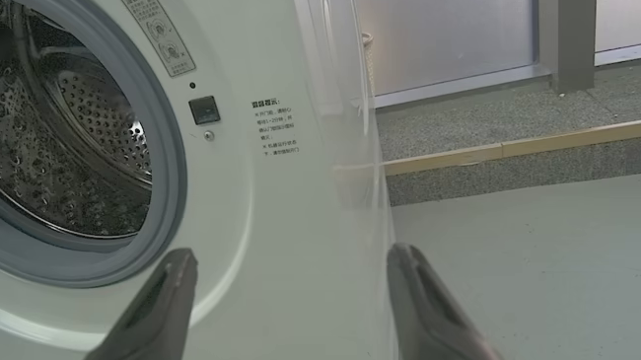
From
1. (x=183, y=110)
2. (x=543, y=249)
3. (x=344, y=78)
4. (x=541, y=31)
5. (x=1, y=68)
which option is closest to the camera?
(x=183, y=110)

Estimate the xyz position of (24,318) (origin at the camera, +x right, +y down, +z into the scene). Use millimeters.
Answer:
(-354, 165, 552)

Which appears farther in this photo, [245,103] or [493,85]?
[493,85]

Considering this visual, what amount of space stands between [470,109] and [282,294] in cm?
92.3

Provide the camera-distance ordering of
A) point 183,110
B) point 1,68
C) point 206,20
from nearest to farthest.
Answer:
point 206,20
point 183,110
point 1,68

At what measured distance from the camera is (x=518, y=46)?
1.302m

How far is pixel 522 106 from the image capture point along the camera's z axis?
1.196 meters

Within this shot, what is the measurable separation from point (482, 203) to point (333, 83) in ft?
2.416

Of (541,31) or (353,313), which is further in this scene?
(541,31)

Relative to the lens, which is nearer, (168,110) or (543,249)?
(168,110)

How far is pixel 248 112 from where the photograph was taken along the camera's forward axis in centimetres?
37.4

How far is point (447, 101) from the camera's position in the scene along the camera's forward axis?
4.362 feet

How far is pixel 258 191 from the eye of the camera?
407 mm

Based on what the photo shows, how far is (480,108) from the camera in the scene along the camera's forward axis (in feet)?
4.047

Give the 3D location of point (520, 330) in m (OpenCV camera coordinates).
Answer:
(0.297, 0.227, 0.738)

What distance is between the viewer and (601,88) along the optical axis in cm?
117.5

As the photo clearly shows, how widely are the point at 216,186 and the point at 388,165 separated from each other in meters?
0.695

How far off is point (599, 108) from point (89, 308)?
1.065 meters

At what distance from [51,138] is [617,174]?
1.105m

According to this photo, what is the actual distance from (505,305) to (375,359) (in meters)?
0.386

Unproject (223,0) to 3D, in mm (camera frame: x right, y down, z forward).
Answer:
(-68, -125, 339)

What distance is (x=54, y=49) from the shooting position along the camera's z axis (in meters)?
0.751

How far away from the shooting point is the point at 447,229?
3.350 feet
